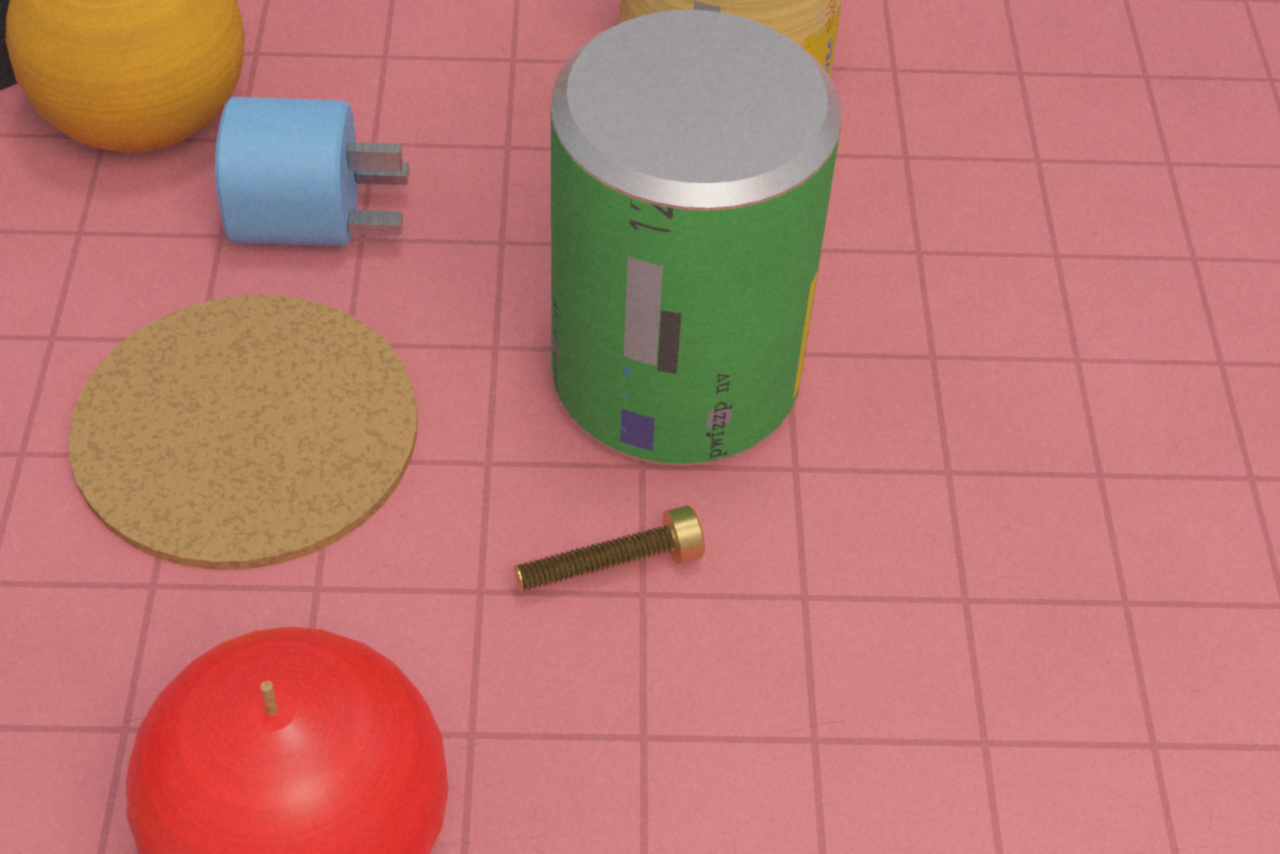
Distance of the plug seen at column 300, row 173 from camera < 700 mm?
Yes
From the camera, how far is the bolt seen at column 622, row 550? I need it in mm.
504 mm
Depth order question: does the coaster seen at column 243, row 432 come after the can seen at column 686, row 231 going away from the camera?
Yes
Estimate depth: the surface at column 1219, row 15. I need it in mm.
674 mm
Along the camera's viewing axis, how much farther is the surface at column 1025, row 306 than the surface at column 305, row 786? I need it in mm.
183 mm
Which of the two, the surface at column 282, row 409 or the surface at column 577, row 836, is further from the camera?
The surface at column 282, row 409
